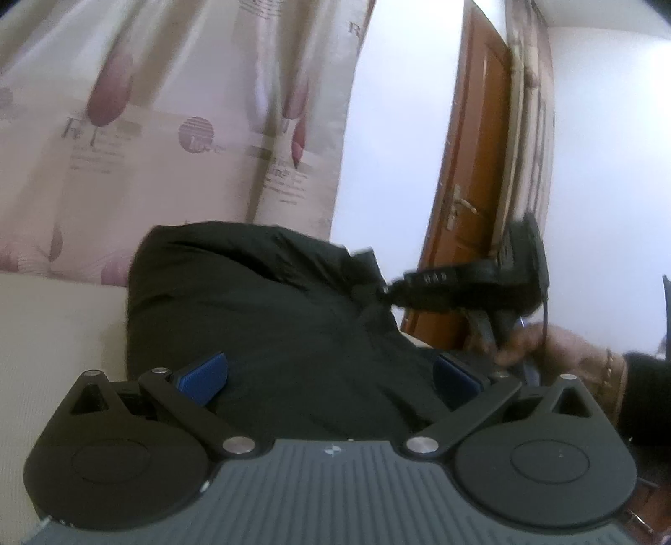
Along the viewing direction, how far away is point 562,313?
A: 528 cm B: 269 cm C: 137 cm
C
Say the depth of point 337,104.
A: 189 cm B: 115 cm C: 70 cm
C
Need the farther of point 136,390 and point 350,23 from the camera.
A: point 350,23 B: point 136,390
A
